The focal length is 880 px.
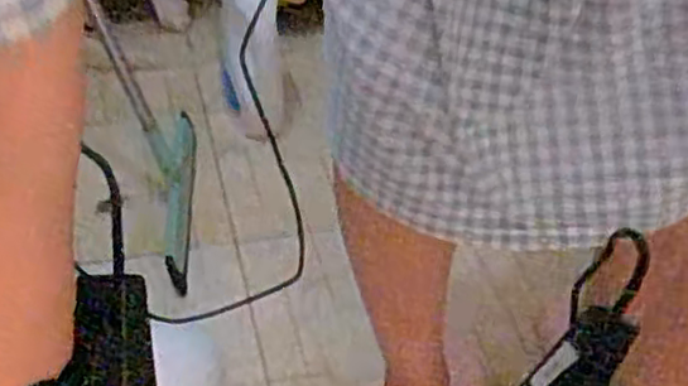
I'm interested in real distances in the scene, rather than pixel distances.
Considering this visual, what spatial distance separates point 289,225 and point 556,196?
0.559m

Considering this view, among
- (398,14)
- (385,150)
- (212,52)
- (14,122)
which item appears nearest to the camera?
(14,122)

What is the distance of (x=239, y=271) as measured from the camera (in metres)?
1.122

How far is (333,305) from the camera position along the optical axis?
1.056m

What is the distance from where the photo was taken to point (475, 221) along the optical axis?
0.669 meters

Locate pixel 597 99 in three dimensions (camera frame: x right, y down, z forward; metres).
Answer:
(0.179, -0.066, 0.634)

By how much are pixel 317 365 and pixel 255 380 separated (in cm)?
7.2

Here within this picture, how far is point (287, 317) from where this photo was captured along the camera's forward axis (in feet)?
3.445

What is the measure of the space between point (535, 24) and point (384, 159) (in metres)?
0.138

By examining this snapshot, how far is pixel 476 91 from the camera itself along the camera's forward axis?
2.027 ft

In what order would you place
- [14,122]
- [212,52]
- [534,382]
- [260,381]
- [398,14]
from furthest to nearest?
[212,52]
[260,381]
[398,14]
[534,382]
[14,122]

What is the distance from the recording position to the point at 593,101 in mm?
636

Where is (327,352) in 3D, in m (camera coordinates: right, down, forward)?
(-0.019, 0.184, 1.007)

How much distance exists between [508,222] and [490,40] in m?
0.144

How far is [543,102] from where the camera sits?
0.643m

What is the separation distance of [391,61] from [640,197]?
21.3 centimetres

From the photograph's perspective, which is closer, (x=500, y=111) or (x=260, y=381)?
(x=500, y=111)

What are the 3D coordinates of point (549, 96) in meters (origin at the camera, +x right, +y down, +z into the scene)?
(0.147, -0.069, 0.641)

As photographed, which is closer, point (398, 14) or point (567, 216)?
point (398, 14)

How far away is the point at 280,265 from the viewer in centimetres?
115.3

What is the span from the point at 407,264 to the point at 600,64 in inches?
10.66

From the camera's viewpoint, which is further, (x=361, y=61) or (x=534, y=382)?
(x=361, y=61)

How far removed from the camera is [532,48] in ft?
2.017
